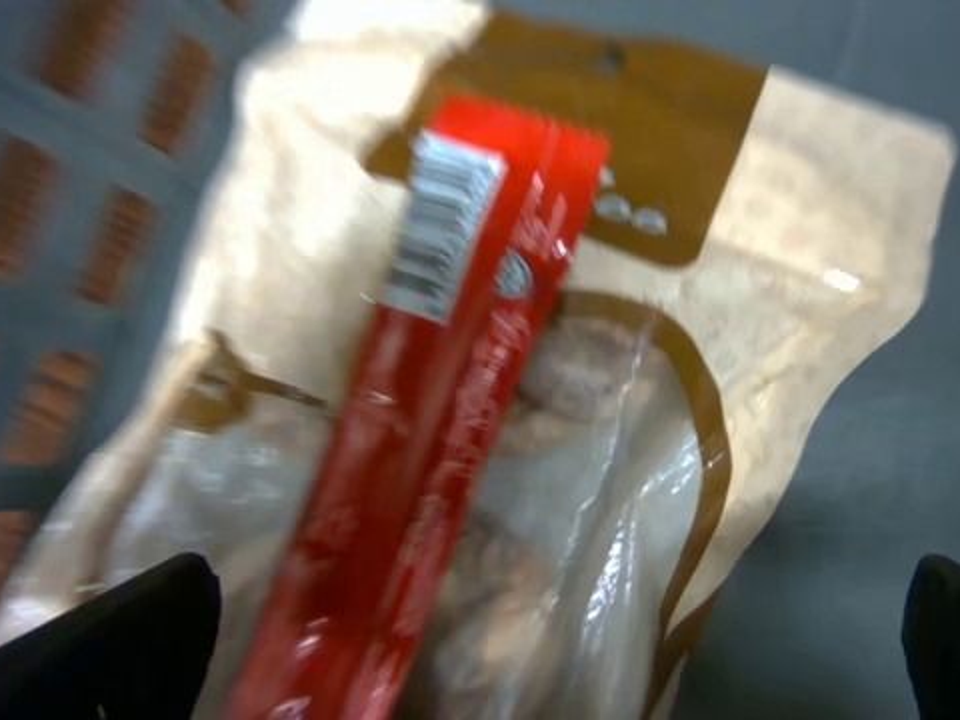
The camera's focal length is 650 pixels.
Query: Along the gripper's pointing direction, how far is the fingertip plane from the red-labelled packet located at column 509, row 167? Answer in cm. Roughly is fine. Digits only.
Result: 5
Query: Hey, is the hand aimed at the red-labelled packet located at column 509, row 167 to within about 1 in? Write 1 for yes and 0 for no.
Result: 0
